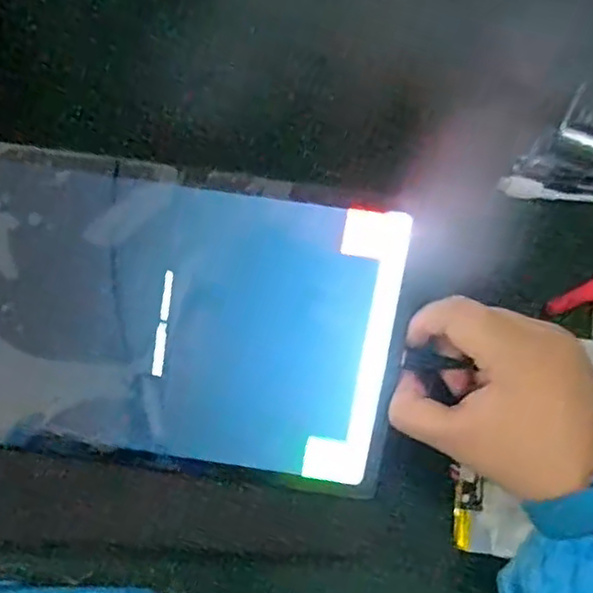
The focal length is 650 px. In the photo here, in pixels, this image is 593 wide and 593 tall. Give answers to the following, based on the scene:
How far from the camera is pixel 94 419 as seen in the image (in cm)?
32.6

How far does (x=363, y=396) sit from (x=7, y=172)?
0.683ft

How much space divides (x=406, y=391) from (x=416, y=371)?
0.037ft

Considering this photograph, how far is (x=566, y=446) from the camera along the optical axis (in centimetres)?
30.8

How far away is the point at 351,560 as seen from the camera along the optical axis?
1.120 feet

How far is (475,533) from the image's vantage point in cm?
35.7

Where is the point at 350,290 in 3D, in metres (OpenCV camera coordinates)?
(0.025, -0.001, 0.332)

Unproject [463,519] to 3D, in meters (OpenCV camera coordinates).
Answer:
(0.091, 0.123, 0.358)

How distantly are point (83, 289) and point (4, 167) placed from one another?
69 mm

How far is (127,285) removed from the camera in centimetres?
32.6

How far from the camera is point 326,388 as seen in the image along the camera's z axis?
0.334 meters

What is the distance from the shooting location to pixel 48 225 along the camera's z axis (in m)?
0.321

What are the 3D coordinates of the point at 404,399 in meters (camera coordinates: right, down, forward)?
(0.052, 0.052, 0.329)

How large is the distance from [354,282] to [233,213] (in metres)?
0.068

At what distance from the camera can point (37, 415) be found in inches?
12.85

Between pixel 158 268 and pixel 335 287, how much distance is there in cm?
8.8

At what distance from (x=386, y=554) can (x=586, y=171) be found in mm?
262

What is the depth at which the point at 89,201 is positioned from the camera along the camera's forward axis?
322mm

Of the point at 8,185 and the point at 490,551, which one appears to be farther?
the point at 490,551
